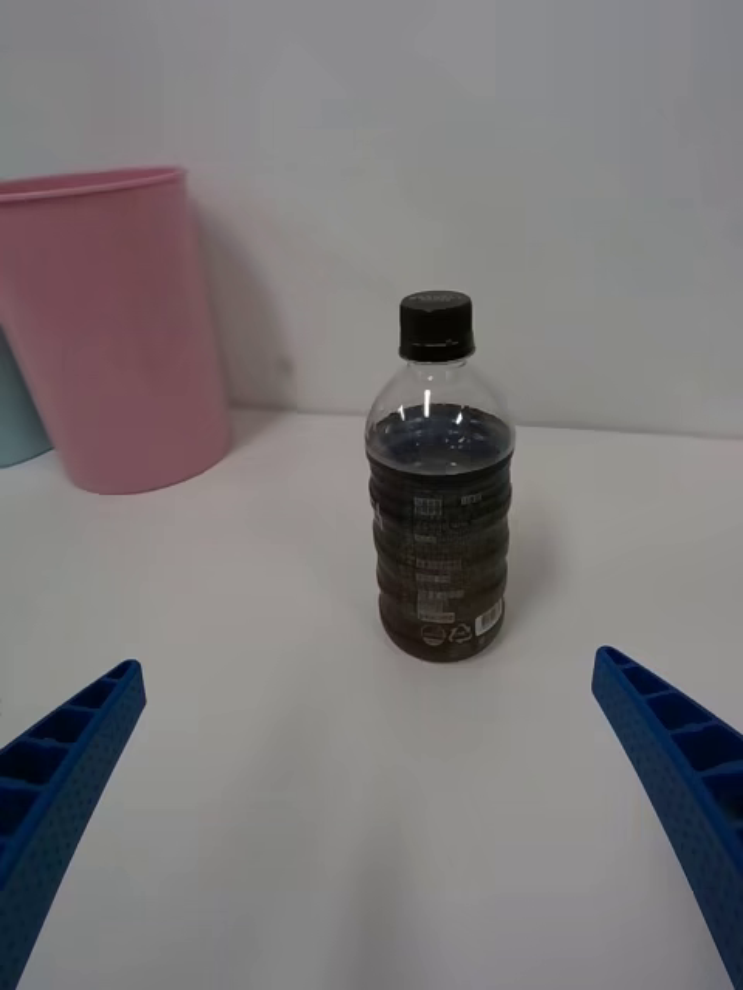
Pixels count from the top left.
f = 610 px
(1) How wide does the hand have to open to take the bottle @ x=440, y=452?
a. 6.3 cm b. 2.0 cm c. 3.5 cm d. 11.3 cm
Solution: a
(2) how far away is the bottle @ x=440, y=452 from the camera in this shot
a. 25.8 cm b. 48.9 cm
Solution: a
